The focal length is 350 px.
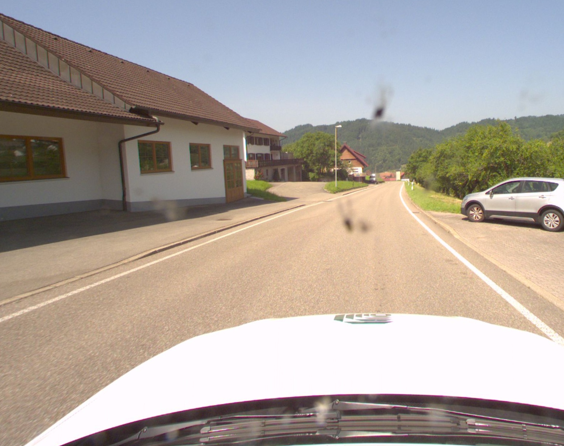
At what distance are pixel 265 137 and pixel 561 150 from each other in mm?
47788

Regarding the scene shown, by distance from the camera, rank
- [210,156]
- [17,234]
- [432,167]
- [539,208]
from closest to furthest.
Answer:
[539,208], [17,234], [210,156], [432,167]

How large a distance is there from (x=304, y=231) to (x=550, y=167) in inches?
716

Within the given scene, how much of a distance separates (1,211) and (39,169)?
94.9 inches

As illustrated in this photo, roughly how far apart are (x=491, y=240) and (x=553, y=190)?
9.66 feet

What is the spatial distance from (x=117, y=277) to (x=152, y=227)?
637 centimetres

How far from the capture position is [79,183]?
15634 mm

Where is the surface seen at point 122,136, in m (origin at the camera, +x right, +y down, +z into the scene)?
(-6.34, -3.60, 15.89)

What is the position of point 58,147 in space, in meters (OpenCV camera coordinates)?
(-7.97, -2.86, 14.84)

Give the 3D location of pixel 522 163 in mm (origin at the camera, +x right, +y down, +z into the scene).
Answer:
(15801, -3732, 20160)

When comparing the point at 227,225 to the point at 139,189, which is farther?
the point at 139,189

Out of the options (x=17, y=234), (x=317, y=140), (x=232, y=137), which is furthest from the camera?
(x=317, y=140)

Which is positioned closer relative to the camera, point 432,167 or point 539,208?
point 539,208

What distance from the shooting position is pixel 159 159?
1996 cm

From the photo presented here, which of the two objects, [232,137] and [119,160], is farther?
[232,137]

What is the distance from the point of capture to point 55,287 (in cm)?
642

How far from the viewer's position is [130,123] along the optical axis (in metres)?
14.1

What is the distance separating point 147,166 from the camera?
1753cm

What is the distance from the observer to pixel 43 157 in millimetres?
14740

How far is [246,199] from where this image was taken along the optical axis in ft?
88.6

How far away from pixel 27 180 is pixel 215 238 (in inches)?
295

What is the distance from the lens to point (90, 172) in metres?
16.1

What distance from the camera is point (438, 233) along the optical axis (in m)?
9.55
